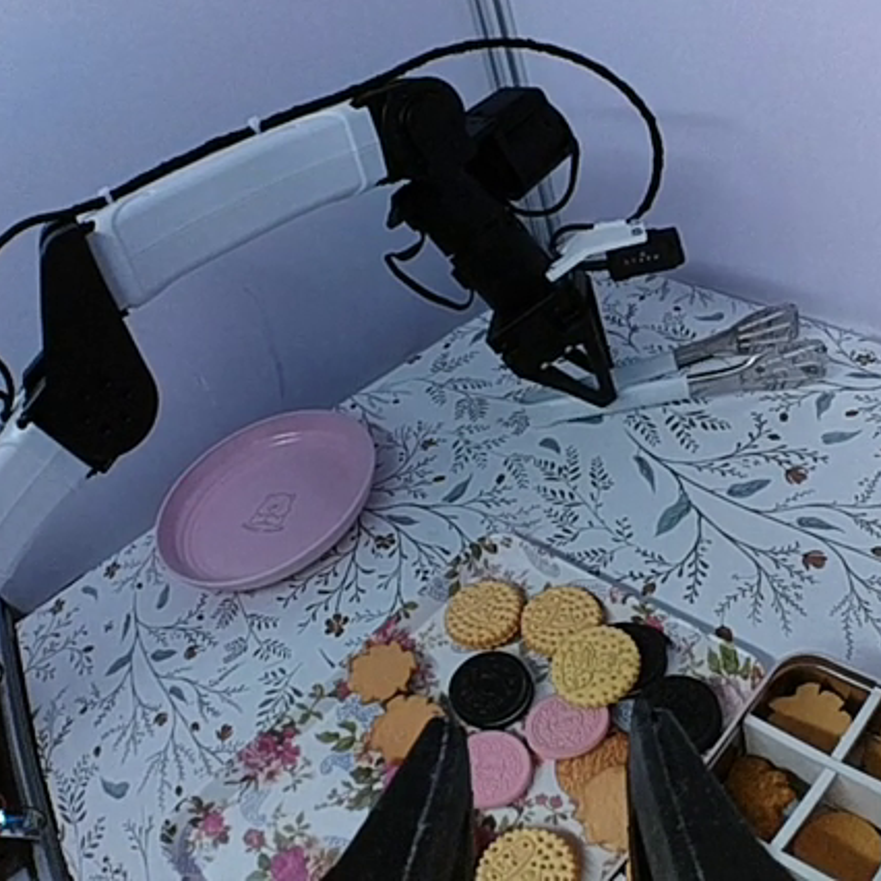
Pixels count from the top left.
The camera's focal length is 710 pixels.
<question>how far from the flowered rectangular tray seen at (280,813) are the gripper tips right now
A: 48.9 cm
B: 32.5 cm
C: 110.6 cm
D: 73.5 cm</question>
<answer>B</answer>
